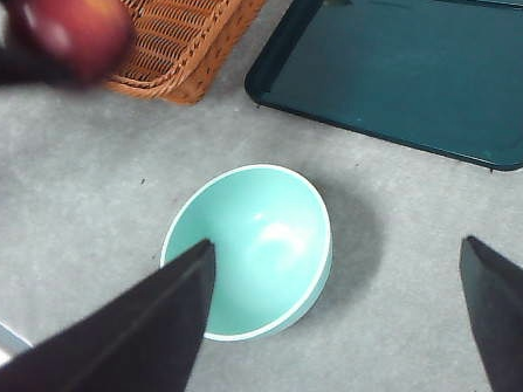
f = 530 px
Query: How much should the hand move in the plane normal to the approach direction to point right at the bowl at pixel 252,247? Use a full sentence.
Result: The alignment correction needed for the bowl at pixel 252,247 in the tool frame is 65 millimeters to the left and 160 millimeters down.
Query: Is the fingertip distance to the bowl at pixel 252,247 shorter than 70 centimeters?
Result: yes
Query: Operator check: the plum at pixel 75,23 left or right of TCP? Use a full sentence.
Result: The plum at pixel 75,23 is positioned to the gripper's left.
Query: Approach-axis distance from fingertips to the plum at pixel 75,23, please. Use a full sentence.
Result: Along the gripper's pointing direction, the plum at pixel 75,23 lies ahead of the fingertips by 145 millimeters.
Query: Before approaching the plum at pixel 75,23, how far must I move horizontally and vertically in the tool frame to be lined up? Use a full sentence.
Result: The in-plane displacement from the gripper axis to the plum at pixel 75,23 amounts to 122 millimeters to the left and 28 millimeters up.
